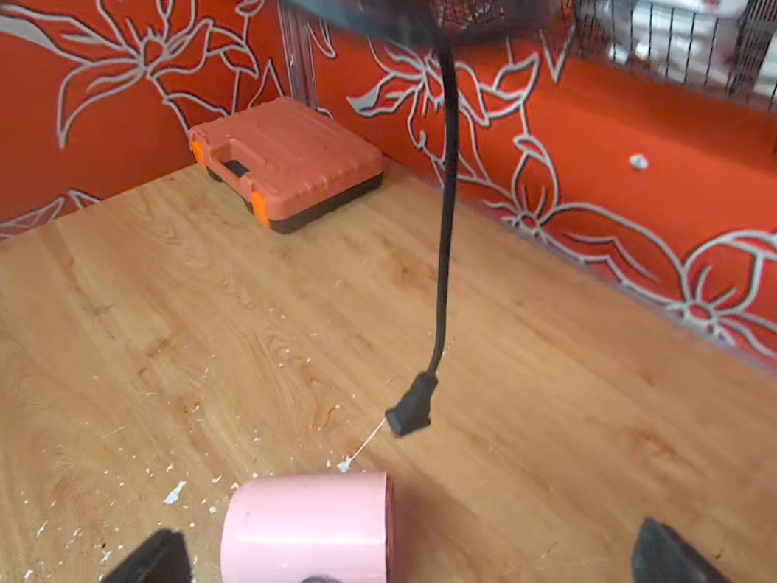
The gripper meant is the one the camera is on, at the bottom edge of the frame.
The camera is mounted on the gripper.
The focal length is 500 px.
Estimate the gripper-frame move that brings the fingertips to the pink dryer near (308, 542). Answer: 6.9 centimetres to the left, 19.8 centimetres down, 14.9 centimetres forward.
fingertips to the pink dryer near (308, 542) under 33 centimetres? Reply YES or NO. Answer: YES.
